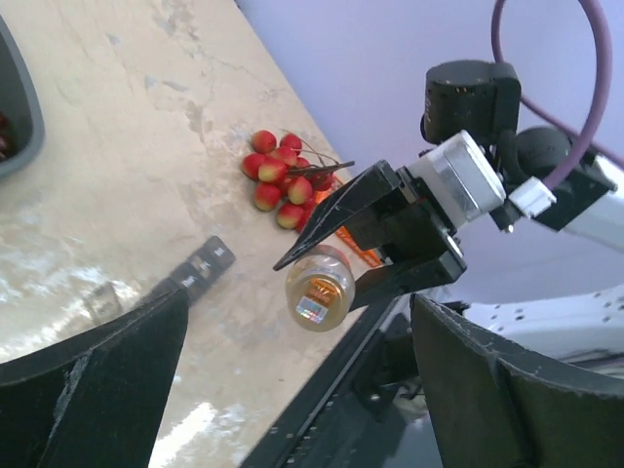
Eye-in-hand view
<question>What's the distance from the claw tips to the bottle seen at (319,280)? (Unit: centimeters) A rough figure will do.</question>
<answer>approx. 9 centimeters</answer>
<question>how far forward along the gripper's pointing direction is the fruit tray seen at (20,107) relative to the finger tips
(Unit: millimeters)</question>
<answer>approx. 229 millimeters</answer>
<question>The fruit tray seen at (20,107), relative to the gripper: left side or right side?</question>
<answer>left</answer>
